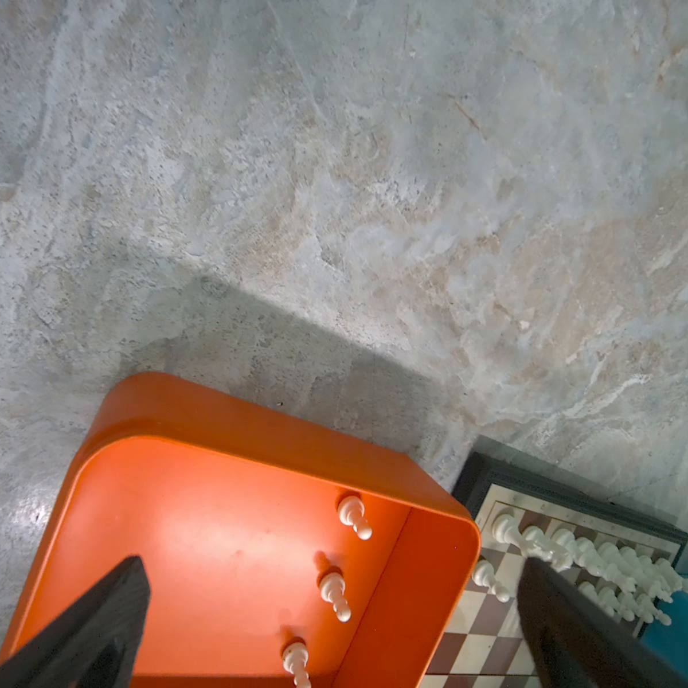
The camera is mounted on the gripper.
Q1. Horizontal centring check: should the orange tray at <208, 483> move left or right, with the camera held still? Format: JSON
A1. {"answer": "right"}

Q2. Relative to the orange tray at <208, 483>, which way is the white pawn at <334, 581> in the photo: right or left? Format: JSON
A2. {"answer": "right"}

